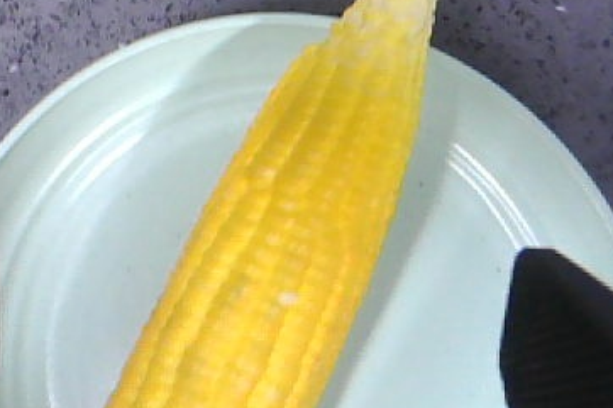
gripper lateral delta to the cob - Left 0.005 meters.
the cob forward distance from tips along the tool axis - 0.054 meters.
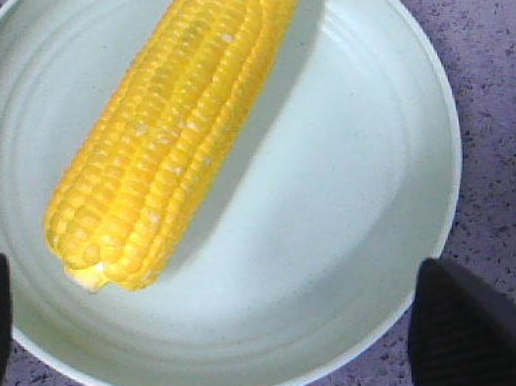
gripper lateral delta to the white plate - Right 0.030 meters.
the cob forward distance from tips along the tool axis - 0.094 meters.
